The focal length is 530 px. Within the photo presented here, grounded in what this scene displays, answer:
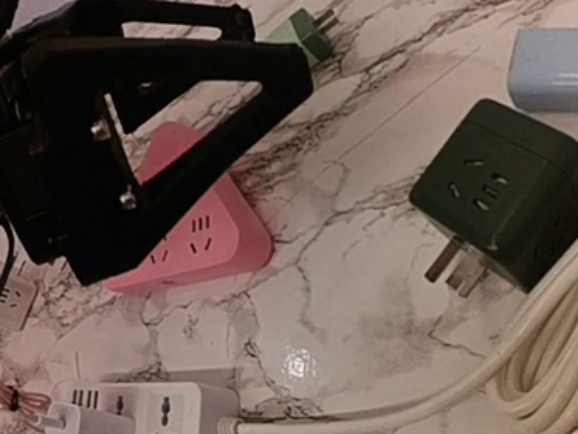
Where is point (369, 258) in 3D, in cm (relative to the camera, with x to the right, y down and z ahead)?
(4.4, 2.2, 28.8)

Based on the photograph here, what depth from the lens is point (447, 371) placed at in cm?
23.4

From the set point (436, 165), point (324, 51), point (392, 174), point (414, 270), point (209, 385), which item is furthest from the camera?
point (324, 51)

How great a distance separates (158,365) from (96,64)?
0.917 feet

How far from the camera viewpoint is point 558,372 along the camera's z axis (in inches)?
6.61

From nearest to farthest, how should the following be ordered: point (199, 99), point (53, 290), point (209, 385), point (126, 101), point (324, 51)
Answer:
point (126, 101) < point (209, 385) < point (324, 51) < point (199, 99) < point (53, 290)

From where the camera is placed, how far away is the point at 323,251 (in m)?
0.31

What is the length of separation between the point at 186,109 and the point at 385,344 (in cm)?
30.3

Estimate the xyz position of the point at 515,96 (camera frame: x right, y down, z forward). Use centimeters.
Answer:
(11.2, -6.1, 24.7)

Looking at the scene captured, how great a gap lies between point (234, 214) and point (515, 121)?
0.586ft

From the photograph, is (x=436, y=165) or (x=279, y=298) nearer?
(x=436, y=165)

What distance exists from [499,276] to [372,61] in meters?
0.18

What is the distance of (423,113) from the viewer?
0.30 metres

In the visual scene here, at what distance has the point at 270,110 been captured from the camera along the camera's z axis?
156 mm

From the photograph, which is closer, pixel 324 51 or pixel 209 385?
pixel 209 385

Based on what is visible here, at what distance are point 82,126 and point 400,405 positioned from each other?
0.19 m

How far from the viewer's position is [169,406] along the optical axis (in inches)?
11.64

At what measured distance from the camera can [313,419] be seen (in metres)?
0.27

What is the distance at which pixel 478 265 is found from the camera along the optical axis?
23.3 cm

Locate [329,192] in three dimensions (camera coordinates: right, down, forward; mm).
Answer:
(24, -15, 325)

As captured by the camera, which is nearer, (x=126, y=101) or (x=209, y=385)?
(x=126, y=101)

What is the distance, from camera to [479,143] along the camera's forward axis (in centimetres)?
20.4

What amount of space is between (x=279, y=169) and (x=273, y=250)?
0.192 feet
